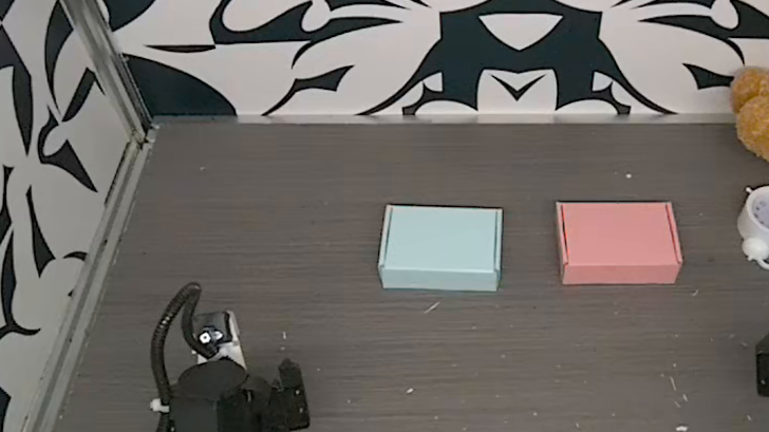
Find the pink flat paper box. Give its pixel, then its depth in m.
(598, 244), 1.048 m
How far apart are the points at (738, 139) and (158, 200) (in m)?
0.840
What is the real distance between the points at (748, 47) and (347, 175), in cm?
63.5
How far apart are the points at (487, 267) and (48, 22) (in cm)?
66.1
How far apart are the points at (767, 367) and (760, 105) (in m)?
0.390
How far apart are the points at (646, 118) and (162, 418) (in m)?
0.878
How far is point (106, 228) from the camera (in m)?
1.172
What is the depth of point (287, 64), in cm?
120.5
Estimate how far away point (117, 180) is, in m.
1.232
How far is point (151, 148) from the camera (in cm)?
122.7
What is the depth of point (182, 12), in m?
1.134
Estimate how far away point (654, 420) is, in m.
0.927
